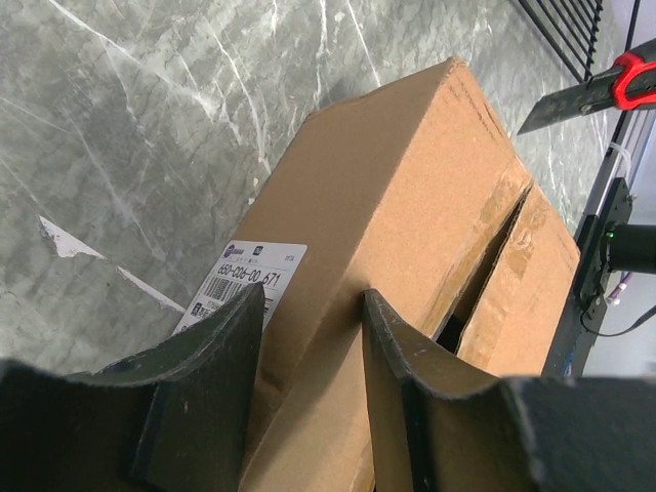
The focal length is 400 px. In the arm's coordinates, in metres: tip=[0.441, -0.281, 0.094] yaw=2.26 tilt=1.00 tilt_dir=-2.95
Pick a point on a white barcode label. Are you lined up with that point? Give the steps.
White barcode label: at (247, 261)
Where the gripper would land if lowered vertically: (310, 296)
Offset right in the picture: about -0.002 m
Offset up in the picture: about 0.010 m
Picture right, in the arm's axes = (cos(yaw), sin(yaw)) = (cos(2.26), sin(2.26)) = (-0.636, 0.772)
Picture up, in the arm's axes = (-sin(yaw), cos(yaw)) = (-0.772, -0.636)
Move = offset right * picture right + offset up * picture up = -0.002 * (-0.636, 0.772) + 0.010 * (-0.772, -0.636) = (-0.006, -0.008) m
Goal = tip + move = (0.441, -0.281) + (-0.006, -0.008) = (0.435, -0.289) m
Length of the move = sqrt((-0.006)^2 + (-0.008)^2) = 0.010 m
Lined up (within 0.02 m)? 0.010 < 0.02, so yes
